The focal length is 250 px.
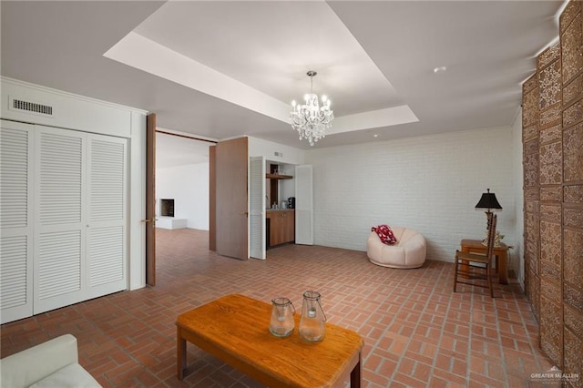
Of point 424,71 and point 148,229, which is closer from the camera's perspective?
point 424,71

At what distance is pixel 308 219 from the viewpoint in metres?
6.51

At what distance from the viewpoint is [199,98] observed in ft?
10.2

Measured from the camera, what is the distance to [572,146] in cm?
159

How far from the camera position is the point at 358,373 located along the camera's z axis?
4.95 ft

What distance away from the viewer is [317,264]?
187 inches

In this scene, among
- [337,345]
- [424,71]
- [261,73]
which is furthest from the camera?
[261,73]

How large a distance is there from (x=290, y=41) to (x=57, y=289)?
3.78 m

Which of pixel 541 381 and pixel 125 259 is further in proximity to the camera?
pixel 125 259

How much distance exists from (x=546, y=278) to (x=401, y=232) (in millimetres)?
3028

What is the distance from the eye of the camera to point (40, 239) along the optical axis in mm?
2771

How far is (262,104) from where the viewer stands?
3.74m

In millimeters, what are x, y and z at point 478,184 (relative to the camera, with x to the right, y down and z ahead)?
(3510, -179, 4637)

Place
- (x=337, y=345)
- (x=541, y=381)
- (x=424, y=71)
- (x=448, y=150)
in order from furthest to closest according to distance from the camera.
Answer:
(x=448, y=150), (x=424, y=71), (x=541, y=381), (x=337, y=345)

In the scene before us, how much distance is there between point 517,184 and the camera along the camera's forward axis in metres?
3.83

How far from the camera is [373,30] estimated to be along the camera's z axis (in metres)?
1.88

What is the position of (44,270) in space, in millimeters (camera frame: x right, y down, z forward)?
(-2790, 868, 2789)

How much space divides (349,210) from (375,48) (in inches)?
171

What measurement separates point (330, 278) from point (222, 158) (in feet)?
10.6

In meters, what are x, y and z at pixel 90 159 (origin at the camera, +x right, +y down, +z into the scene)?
(-2.54, -0.43, 3.12)

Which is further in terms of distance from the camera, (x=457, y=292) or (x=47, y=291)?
(x=457, y=292)

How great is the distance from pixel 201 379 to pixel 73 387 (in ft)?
2.78

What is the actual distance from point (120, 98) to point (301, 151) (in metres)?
4.42
